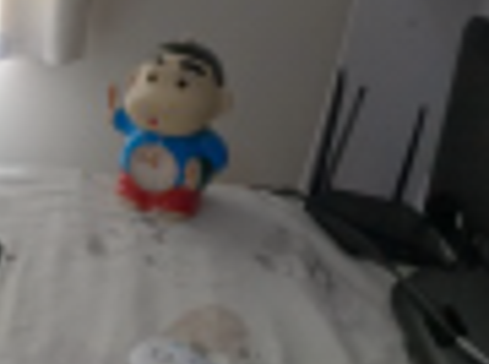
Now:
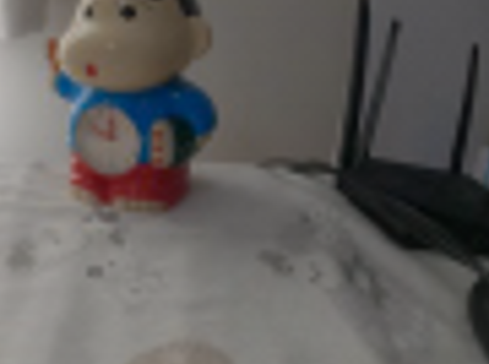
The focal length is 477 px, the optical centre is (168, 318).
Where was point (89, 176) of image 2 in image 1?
[133, 189]
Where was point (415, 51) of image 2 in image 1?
[377, 99]
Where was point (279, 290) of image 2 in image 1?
[267, 279]
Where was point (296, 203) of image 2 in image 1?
[275, 219]
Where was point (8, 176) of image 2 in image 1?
[65, 182]
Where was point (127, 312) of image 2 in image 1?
[175, 287]
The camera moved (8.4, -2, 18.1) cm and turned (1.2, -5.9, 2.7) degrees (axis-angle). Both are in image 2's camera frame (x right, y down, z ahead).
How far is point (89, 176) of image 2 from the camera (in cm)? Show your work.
Match in image 1: (133, 189)
Lens distortion: too large to triangulate
Depth ≈ 42.5 cm
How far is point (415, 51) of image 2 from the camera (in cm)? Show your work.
Match in image 1: (377, 99)
Lens distortion: too large to triangulate
Depth ≈ 55.9 cm
